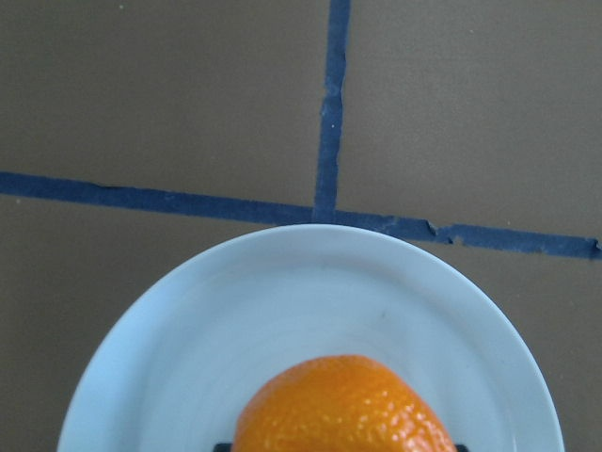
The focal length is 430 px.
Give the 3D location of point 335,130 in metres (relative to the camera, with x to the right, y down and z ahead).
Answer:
(0.015, -0.043, 0.199)

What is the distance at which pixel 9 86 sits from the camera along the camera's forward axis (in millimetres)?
195

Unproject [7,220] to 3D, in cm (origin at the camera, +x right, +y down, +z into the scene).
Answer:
(-12.6, -0.2, 18.6)

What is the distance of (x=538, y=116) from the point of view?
0.205m

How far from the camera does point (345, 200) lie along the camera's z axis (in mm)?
194

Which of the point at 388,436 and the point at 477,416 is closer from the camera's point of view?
the point at 388,436

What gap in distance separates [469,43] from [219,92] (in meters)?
0.122

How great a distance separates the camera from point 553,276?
0.193m

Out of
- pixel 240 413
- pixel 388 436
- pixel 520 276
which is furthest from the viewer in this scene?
pixel 520 276

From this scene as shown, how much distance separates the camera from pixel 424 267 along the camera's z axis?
0.176 metres

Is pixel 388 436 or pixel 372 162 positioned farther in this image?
pixel 372 162

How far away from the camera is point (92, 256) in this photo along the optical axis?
185 mm

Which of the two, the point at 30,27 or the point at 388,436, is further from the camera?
the point at 30,27

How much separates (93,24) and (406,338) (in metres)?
0.200

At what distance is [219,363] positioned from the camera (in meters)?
0.176

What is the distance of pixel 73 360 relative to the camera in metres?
0.179

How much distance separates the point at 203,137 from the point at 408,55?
4.10 inches

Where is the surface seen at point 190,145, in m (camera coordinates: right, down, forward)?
(-0.050, -0.035, 0.195)

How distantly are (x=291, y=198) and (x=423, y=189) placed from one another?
0.060m

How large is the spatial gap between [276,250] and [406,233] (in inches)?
2.36

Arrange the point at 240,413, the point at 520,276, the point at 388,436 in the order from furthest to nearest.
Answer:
the point at 520,276, the point at 240,413, the point at 388,436

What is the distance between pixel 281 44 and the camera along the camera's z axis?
0.205 meters

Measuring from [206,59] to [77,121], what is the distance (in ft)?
0.211
